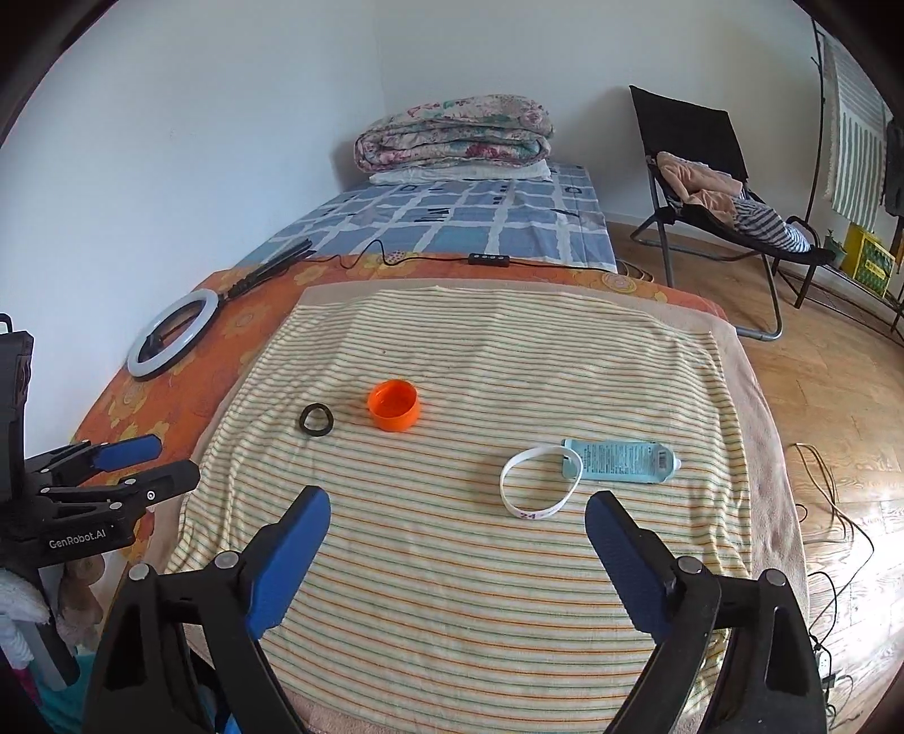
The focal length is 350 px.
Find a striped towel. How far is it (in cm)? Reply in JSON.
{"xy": [481, 350], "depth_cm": 36.9}
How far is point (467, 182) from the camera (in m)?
1.059
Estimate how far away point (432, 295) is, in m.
0.443
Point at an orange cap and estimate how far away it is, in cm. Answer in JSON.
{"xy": [394, 406], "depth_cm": 32.2}
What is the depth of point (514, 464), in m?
0.280
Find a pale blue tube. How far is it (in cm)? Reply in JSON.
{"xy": [621, 461], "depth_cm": 26.3}
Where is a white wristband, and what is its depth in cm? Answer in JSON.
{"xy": [540, 480], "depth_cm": 26.8}
